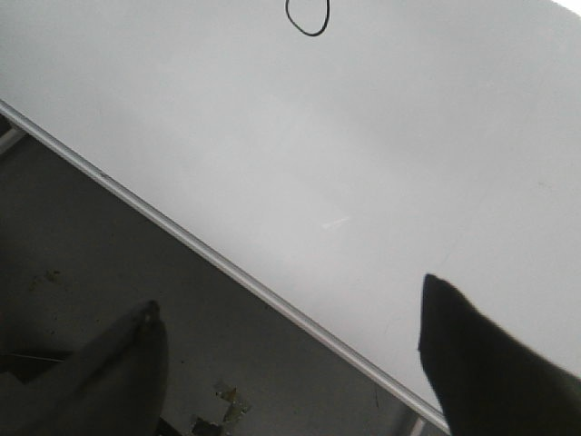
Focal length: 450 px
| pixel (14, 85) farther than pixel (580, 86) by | 22.4 cm. |
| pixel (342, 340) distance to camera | 46.8 cm. |
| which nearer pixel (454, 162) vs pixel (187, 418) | Pixel (454, 162). |
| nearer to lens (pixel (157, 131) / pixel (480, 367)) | Pixel (480, 367). |
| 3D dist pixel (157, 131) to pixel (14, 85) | 20.2 cm. |
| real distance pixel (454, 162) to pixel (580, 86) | 9.5 cm. |
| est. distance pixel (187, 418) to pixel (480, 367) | 111.3 cm. |
